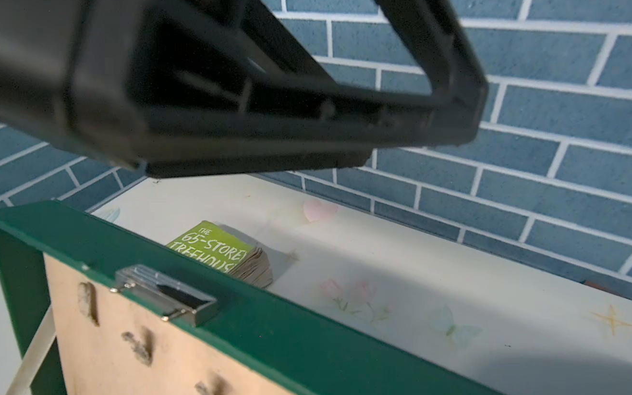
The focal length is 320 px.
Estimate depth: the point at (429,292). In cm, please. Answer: 34.4 centimetres
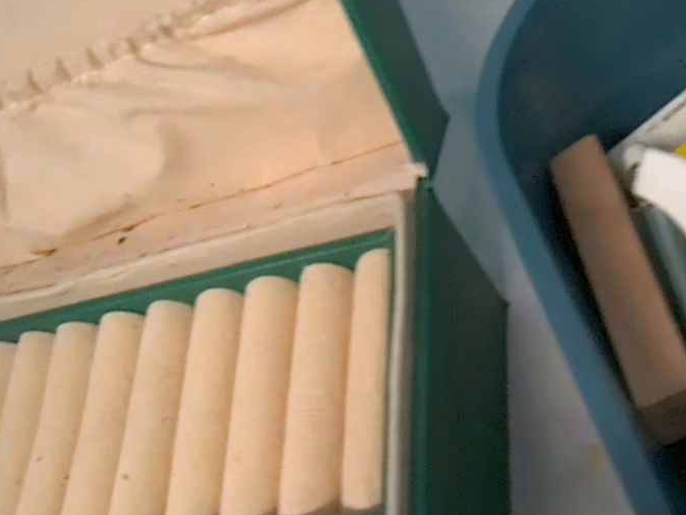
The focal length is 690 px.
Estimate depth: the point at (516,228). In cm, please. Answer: 14.3 centimetres
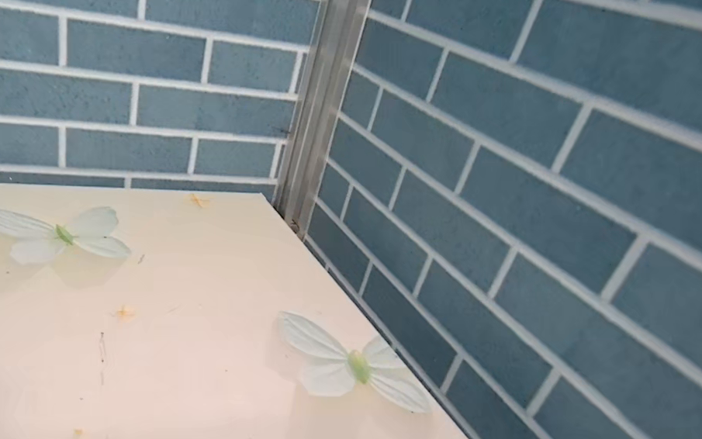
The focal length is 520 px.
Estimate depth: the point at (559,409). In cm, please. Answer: 35.5 centimetres
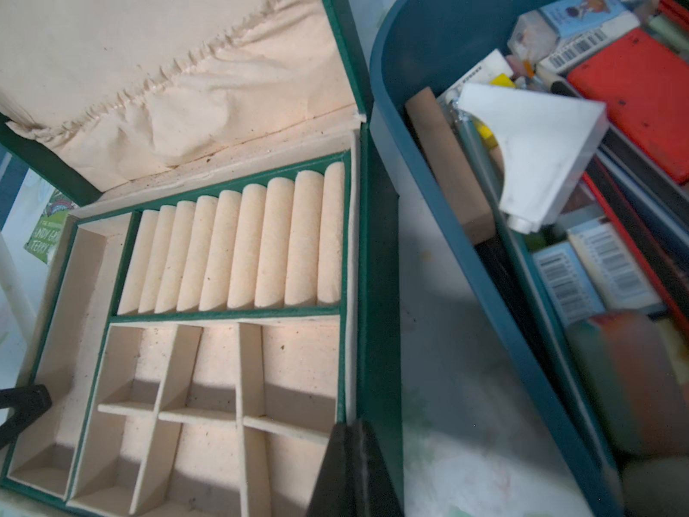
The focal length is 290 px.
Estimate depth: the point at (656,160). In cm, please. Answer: 10.9 centimetres
